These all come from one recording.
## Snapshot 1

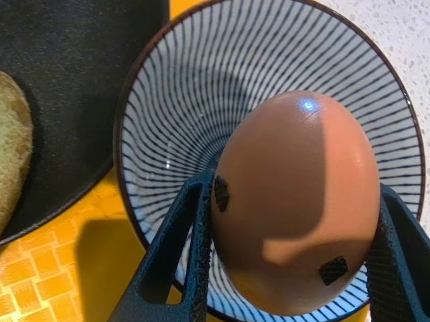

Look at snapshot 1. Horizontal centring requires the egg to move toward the left.
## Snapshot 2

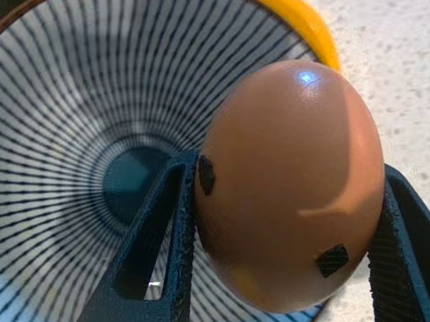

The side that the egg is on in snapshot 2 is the right.
